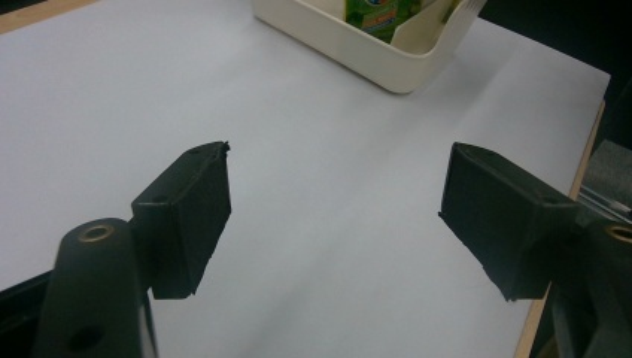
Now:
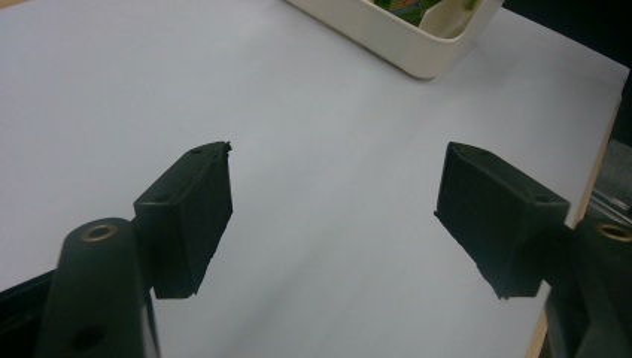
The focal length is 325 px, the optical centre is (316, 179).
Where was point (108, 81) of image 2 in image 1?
[82, 109]
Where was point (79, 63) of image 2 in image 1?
[54, 92]
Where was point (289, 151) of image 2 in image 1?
[263, 173]
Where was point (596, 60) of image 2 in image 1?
[576, 67]
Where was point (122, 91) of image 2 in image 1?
[96, 119]
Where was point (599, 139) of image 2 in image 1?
[581, 147]
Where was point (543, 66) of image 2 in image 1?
[522, 75]
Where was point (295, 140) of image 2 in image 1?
[269, 162]
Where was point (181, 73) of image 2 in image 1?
[155, 99]
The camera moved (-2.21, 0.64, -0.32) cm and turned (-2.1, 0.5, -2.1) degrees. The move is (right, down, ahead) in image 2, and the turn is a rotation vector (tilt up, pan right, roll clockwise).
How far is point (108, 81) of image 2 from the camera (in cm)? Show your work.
In image 1: (82, 109)
Lens distortion: small
Without the rotation = (82, 109) rotated by (2.1, -0.5, 2.1) degrees = (78, 87)
Shift in x = 78 − 108 = -30 px
Pixels from centre = 78 − 316 = -238 px
Depth = (focal length × move right − pixels from centre × move ahead) / shift = (325 × (-2.21) − (-238) × (-0.32)) / (-30) = (-718.25 − 76.16) / (-30) = -794.41 / (-30) = 26.5 cm
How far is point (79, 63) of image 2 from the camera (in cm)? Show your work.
In image 1: (54, 92)
Lens distortion: small
Without the rotation = (54, 92) rotated by (2.1, -0.5, 2.1) degrees = (50, 69)
Shift in x = 50 − 79 = -29 px
Pixels from centre = 50 − 316 = -266 px
Depth = (focal length × move right − pixels from centre × move ahead) / shift = (325 × (-2.21) − (-266) × (-0.32)) / (-29) = (-718.25 − 85.12) / (-29) = -803.37 / (-29) = 27.7 cm
